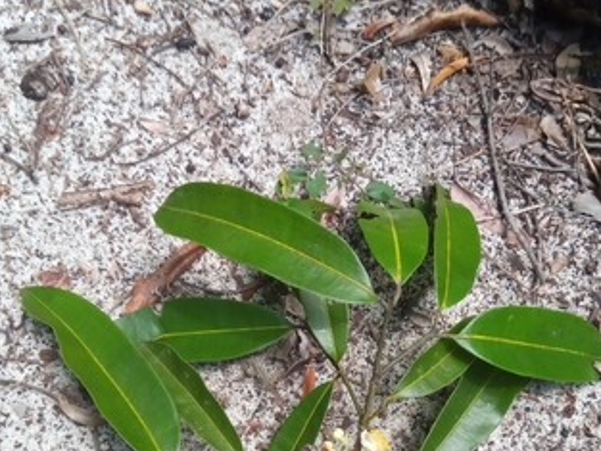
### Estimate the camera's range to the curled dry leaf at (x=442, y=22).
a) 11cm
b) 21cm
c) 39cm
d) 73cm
d)

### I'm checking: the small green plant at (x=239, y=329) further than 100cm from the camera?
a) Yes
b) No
b)

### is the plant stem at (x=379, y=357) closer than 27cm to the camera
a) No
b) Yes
a)

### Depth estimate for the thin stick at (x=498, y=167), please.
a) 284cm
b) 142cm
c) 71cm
c)

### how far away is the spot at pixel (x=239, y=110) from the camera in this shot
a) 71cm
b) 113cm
a)

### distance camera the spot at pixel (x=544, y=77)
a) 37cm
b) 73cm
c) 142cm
b)

